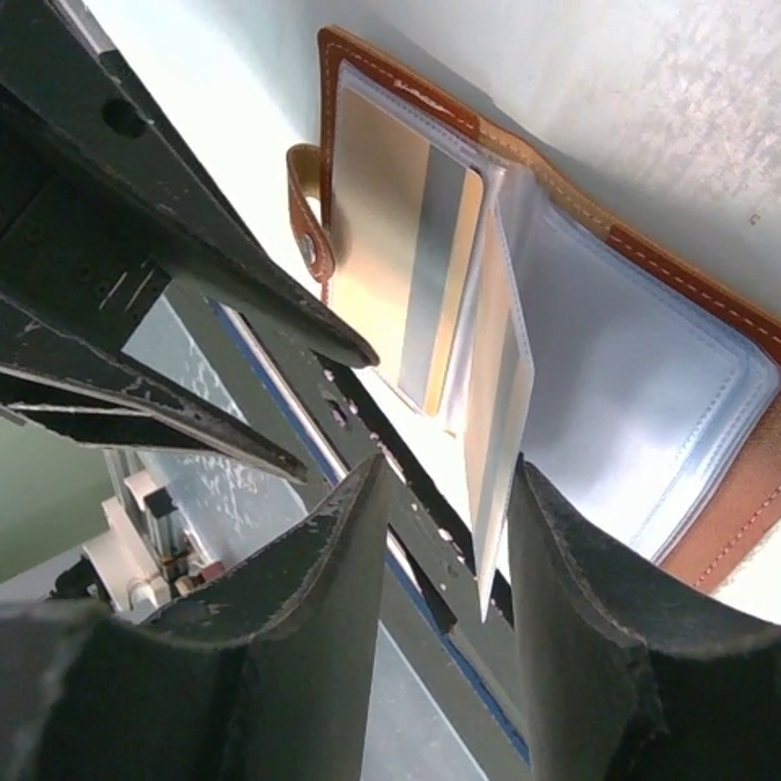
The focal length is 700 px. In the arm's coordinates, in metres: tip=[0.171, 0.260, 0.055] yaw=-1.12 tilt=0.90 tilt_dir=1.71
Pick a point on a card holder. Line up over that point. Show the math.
Card holder: at (693, 410)
Spot straight below the gripper: (562, 402)
Gap right in the image ~ 0.032 m
Gap up in the image ~ 0.017 m
Image right, in the arm's axes = (cos(yaw), sin(yaw)) = (cos(-1.12), sin(-1.12)) = (0.436, -0.900)
Image up, in the arm's axes = (-sin(yaw), cos(yaw)) = (0.900, 0.436)
Move = gap right * image right + gap up * image up = 0.032 * (0.436, -0.900) + 0.017 * (0.900, 0.436) = (0.029, -0.021) m
Target = tip + move = (0.171, 0.260) + (0.029, -0.021) = (0.200, 0.239) m
Distance to move = sqrt(0.029**2 + (-0.021)**2) = 0.036 m
Lined up before the move (within 0.02 m)? 0.036 >= 0.02, so no
